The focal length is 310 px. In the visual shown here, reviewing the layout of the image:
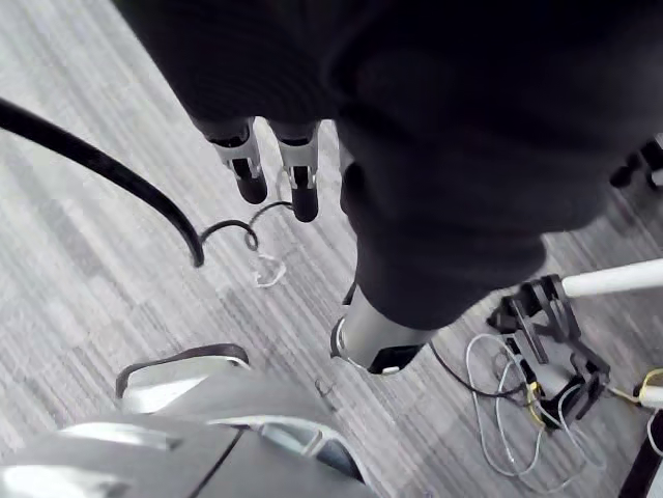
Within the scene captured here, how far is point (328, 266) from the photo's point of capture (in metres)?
0.691

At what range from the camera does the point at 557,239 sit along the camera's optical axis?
3.098ft

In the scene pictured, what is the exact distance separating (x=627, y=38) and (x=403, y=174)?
0.036 metres

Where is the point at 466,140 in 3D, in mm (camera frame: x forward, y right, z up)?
(53, 22, 20)

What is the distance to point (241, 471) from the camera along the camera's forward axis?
6.45 inches

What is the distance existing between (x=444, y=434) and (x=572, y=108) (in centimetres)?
80.5

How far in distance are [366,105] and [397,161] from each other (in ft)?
0.042

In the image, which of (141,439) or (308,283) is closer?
(141,439)

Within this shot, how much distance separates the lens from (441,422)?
71.0 cm

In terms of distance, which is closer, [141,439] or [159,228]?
[141,439]

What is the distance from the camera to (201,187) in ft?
2.087

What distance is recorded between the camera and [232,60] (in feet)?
0.217

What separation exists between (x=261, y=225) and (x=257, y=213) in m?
0.028

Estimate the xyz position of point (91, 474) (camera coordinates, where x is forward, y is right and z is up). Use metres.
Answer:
(0.137, -0.108, -0.093)

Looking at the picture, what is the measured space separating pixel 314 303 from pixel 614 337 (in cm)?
94.3

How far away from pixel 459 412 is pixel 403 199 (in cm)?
79.6

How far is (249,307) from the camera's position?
0.620 m

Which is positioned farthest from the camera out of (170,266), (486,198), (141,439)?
(170,266)

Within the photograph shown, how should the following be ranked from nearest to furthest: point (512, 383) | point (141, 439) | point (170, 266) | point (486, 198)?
point (486, 198), point (141, 439), point (170, 266), point (512, 383)

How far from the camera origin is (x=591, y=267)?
969 millimetres

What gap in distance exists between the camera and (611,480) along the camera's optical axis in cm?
82.4

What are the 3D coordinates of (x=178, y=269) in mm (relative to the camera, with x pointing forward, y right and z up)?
(596, -303, -16)

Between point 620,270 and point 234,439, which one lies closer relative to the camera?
point 234,439
